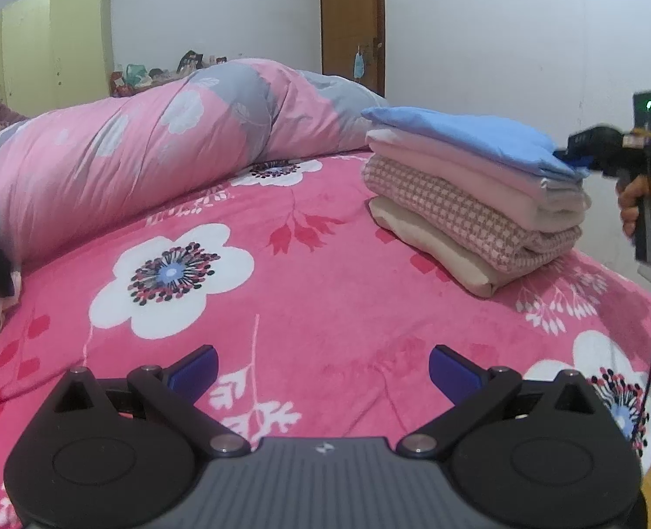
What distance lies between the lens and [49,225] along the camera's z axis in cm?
42.4

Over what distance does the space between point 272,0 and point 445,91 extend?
5.400 feet

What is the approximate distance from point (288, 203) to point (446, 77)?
1303mm

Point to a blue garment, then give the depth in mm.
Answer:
(465, 135), 313 mm

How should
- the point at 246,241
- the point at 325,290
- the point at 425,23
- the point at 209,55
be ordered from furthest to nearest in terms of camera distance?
the point at 209,55 > the point at 425,23 > the point at 246,241 > the point at 325,290

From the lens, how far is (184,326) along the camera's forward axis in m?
0.341

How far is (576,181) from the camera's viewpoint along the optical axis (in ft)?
0.977

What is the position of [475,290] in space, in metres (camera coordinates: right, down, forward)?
(0.182, 0.030, 0.365)

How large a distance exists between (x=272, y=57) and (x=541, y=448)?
2.751 meters

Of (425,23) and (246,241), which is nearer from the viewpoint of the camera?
(246,241)

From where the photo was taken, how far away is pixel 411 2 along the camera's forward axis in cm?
130.8

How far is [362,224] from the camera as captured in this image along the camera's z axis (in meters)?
0.530

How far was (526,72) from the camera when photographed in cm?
95.0

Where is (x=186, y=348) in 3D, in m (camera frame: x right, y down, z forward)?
(-0.146, 0.088, 0.313)

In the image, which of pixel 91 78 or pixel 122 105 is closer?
pixel 122 105

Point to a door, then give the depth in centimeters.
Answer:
[352,25], 179.1 centimeters

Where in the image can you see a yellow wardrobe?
(59, 43)

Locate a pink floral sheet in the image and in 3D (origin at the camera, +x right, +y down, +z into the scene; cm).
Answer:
(312, 288), at (-1.5, 2.8, 39.5)

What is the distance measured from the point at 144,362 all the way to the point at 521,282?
0.463 metres

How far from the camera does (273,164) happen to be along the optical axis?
77.0 cm

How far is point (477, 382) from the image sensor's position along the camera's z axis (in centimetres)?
9.9
